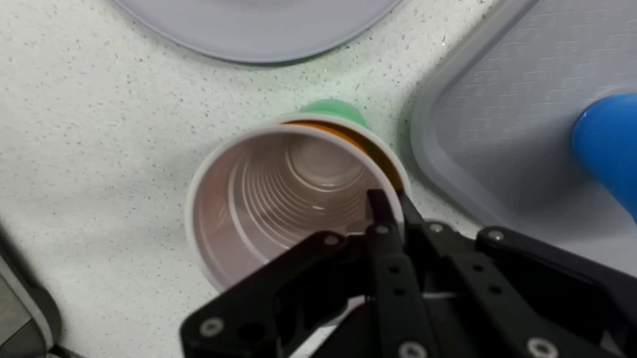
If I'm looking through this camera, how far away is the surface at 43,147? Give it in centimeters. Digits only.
31.7

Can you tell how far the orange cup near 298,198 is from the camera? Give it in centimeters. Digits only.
23.1

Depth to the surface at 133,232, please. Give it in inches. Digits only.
13.8

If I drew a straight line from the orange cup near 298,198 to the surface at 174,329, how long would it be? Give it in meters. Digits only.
0.280

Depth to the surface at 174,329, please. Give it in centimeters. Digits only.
40.9

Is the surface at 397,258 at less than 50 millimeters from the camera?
no

